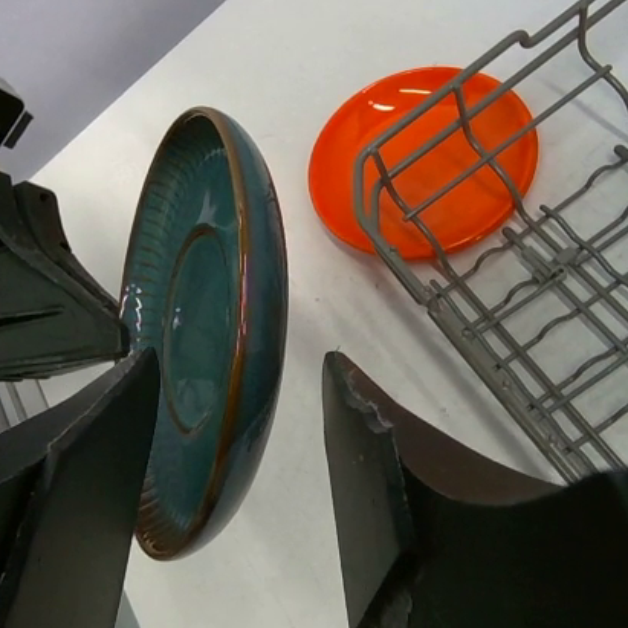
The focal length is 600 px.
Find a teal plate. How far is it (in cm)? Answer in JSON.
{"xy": [205, 281], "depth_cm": 21.4}
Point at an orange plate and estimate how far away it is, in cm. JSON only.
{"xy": [469, 213], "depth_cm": 38.6}
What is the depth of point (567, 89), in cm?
40.3
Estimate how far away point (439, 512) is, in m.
0.054
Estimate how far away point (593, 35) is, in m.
0.409
